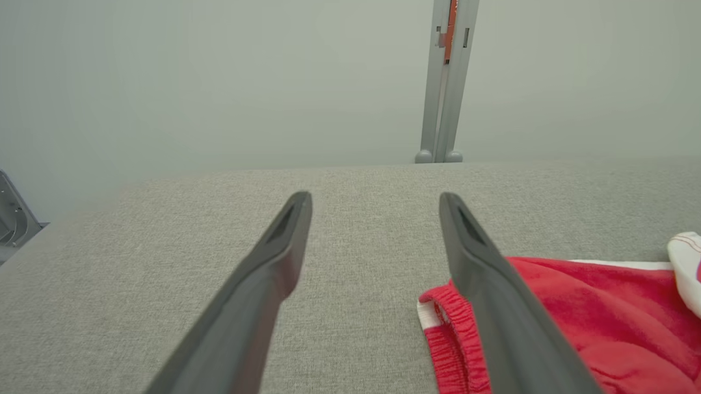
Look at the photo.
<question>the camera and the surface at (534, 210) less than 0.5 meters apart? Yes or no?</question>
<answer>Yes</answer>
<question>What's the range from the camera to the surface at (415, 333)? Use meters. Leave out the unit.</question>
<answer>0.214</answer>
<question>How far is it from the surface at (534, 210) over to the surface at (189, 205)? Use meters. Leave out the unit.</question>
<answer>0.366</answer>
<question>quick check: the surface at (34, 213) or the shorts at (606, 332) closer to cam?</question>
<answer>shorts at (606, 332)</answer>
